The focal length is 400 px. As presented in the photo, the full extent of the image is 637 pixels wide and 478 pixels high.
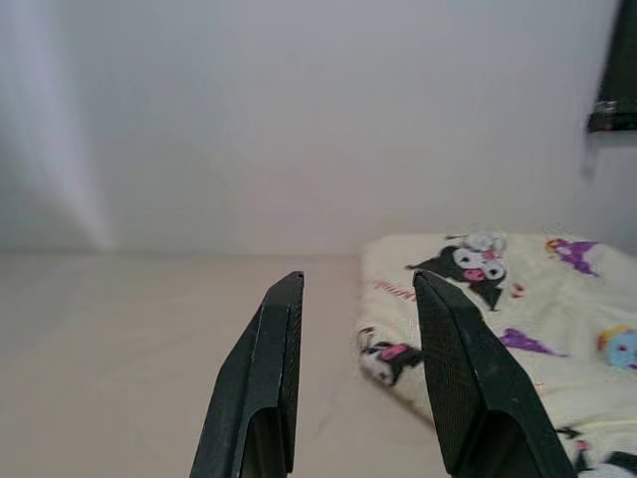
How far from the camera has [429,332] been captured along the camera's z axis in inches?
3.96

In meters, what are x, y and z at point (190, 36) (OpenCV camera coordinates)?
(-0.295, -0.458, 0.926)

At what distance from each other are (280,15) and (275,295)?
954mm

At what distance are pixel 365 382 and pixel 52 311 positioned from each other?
72.6 cm

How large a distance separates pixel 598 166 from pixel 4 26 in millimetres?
1483

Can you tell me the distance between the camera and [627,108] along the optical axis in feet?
3.025

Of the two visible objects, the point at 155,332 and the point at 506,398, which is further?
the point at 155,332

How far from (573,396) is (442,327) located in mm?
498

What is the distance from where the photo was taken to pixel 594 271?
2.834ft

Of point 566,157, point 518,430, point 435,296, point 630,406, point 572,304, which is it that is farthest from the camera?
point 566,157

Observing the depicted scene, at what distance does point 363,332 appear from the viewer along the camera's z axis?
720mm

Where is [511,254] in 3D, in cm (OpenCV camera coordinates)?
(44.3, 4.7, 91.5)

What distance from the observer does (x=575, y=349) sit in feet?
2.124

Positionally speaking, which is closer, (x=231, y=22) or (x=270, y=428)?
(x=270, y=428)

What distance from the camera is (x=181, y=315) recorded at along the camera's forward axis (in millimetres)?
871

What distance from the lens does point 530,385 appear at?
0.234 feet

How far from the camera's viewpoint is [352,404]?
62.8 cm

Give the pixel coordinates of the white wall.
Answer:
[300,119]
